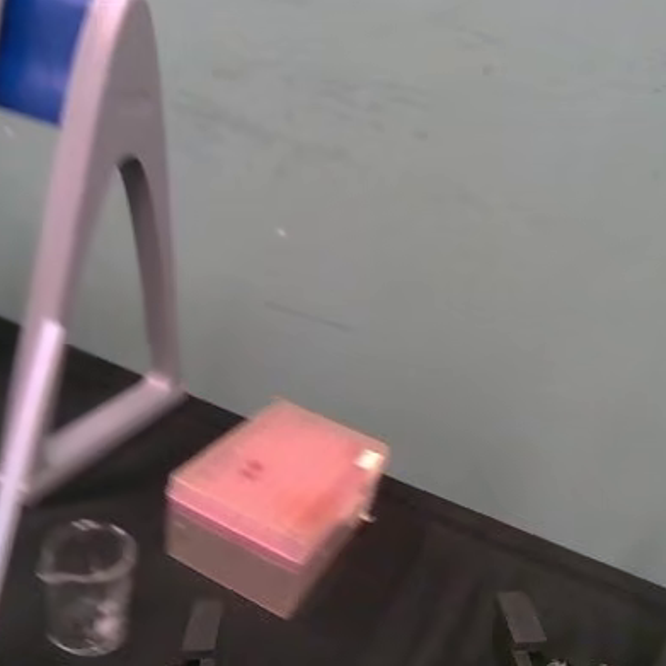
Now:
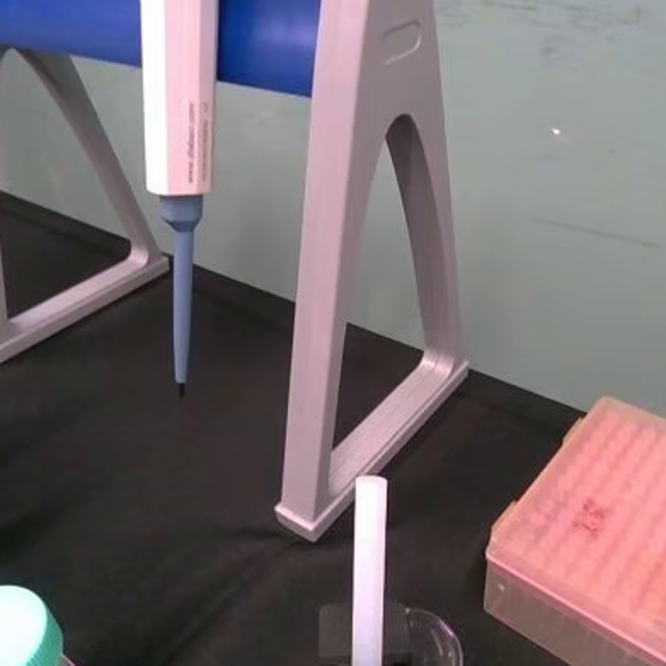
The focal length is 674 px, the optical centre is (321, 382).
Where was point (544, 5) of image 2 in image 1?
[275, 136]
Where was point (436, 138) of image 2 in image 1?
[161, 183]
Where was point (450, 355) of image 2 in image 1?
[169, 375]
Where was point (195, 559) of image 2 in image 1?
out of view
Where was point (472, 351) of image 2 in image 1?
hidden
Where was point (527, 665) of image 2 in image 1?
[197, 591]
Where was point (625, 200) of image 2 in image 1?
[332, 294]
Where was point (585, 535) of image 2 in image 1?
[246, 481]
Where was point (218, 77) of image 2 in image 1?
out of view
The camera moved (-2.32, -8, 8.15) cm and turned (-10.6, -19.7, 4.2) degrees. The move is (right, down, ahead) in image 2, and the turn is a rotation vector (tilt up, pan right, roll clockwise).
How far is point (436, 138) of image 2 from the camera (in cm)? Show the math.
Same point in image 1: (161, 183)
Lens distortion: small
Corrected for the turn = (161, 183) rotated by (10.6, 19.7, -4.2) degrees = (374, 49)
Disparity in y = 49 - 138 = -89 px
Pixels from centre = 49 - 382 = -333 px
Depth = (focal length · move down - pixels from centre · move ahead) / disparity = (674 · (-8) - (-333) · 8.15) / (-89) = (-5392 - (-2713.95)) / (-89) = -2678.05 / (-89) = 30.1 cm
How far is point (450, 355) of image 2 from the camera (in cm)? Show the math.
Same point in image 1: (169, 375)
Lens distortion: small
Corrected for the turn = (169, 375) rotated by (10.6, 19.7, -4.2) degrees = (399, 251)
Disparity in y = 251 - 355 = -104 px
Pixels from centre = 251 - 382 = -131 px
Depth = (focal length · move down - pixels from centre · move ahead) / disparity = (674 · (-8) - (-131) · 8.15) / (-104) = (-5392 - (-1067.65)) / (-104) = -4324.35 / (-104) = 41.6 cm
